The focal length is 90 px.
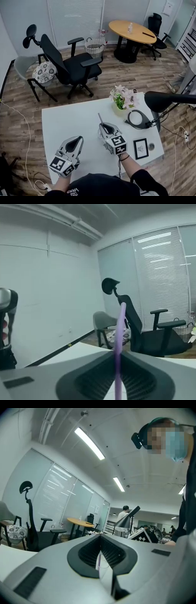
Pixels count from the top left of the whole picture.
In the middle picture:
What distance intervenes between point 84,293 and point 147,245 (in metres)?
1.919

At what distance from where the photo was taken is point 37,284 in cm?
168.5

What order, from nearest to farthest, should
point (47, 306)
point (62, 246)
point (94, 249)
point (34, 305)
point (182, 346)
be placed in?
point (182, 346) < point (34, 305) < point (47, 306) < point (62, 246) < point (94, 249)

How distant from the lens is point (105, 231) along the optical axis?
7.797ft

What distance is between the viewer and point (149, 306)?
1901 millimetres

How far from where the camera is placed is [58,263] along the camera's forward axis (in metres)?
2.015

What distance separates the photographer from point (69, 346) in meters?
1.999

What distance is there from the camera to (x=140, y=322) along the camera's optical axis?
957 mm

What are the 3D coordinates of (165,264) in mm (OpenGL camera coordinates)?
(1366, 823, -1552)

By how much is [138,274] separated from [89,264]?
1434 millimetres

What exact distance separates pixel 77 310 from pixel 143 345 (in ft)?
5.760

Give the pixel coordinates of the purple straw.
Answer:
[120,329]

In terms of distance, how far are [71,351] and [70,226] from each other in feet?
7.974

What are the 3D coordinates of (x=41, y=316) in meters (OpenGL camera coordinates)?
(-1.071, -0.259, -1.687)

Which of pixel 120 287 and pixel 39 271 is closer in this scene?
pixel 39 271

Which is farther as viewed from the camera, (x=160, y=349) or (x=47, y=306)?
(x=47, y=306)

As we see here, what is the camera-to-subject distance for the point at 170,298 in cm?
157.5

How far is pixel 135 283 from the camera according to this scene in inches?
80.79
